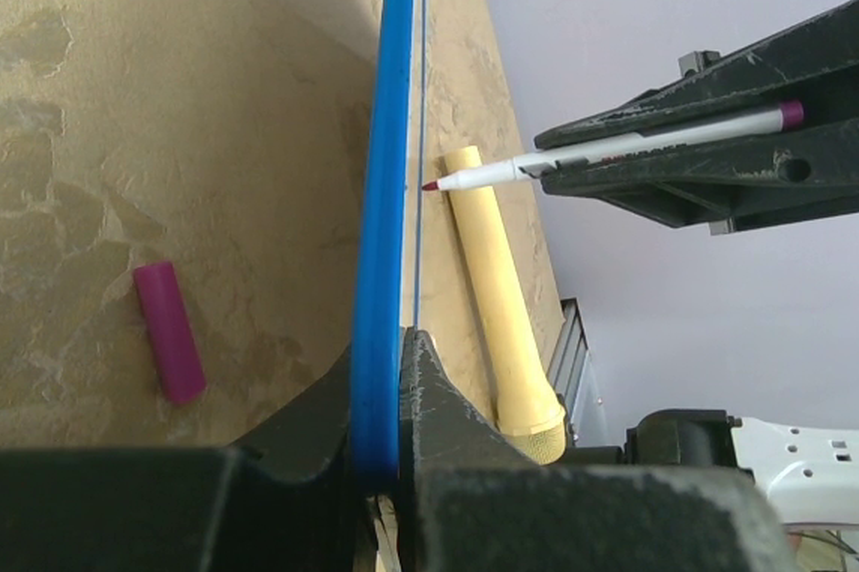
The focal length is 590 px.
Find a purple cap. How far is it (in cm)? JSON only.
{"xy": [168, 328], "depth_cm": 17.3}
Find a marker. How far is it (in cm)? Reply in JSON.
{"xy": [780, 117], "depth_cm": 19.7}
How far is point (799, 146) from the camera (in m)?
0.19
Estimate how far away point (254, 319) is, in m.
0.22
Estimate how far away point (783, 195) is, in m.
0.21
